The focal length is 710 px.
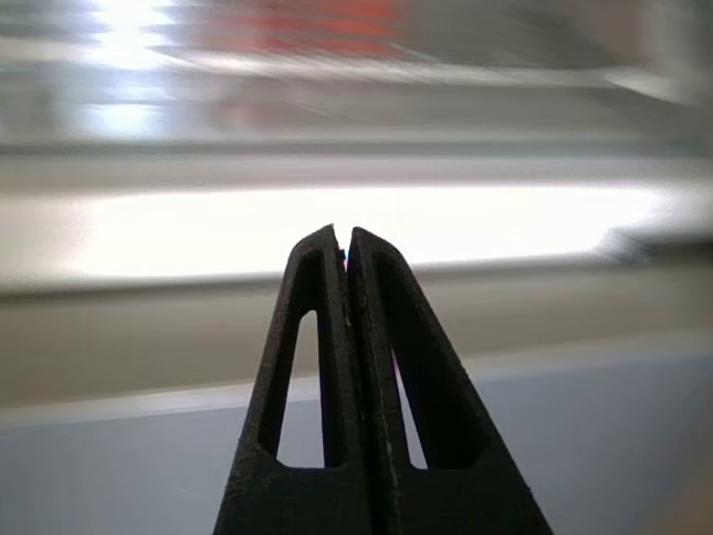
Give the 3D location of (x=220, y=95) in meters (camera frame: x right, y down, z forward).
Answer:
(-0.061, -0.077, 0.314)

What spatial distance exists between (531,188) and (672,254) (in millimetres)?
117

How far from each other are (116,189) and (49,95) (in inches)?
1.85

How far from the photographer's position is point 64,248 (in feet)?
0.971

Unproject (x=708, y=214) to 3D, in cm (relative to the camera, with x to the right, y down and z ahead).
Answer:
(18.9, -2.9, 40.8)

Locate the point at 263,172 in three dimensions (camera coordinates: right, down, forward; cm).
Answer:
(-4.2, -4.1, 31.1)

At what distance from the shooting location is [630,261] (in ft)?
1.349

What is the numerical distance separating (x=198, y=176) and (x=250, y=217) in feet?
0.098

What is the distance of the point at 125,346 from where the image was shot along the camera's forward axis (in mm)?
286

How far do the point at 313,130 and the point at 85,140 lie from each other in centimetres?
10.1

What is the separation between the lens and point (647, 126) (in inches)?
15.11

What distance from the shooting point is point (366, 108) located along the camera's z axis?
1.112 feet

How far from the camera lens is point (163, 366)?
0.283m

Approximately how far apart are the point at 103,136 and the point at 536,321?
0.220m

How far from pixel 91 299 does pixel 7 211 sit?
50mm

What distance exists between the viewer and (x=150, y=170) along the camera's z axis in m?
0.295

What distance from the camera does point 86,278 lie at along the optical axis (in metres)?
0.306

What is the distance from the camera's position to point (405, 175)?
0.333 m
